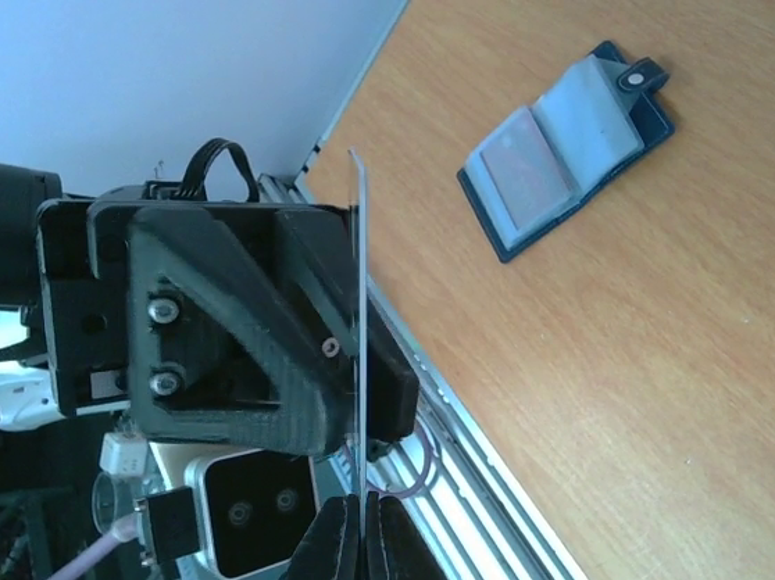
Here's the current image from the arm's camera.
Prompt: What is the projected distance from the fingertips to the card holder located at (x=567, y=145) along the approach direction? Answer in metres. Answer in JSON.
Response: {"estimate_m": 0.372}

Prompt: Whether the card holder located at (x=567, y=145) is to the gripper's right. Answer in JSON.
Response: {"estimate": true}

